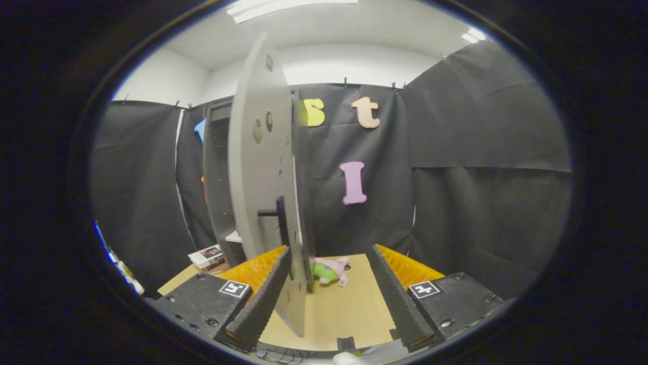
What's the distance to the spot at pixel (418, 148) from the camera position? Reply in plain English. In this image, the depth of the spot at pixel (418, 148) is roughly 94.5 cm.
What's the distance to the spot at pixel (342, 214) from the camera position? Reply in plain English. In this image, the depth of the spot at pixel (342, 214) is roughly 109.7 cm.
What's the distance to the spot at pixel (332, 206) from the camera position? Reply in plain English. In this image, the depth of the spot at pixel (332, 206) is roughly 108.6 cm.
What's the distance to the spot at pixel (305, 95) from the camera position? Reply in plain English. In this image, the depth of the spot at pixel (305, 95) is roughly 101.6 cm.
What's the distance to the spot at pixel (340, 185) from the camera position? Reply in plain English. In this image, the depth of the spot at pixel (340, 185) is roughly 107.4 cm.
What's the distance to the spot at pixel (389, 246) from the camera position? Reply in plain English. In this image, the depth of the spot at pixel (389, 246) is roughly 112.6 cm.
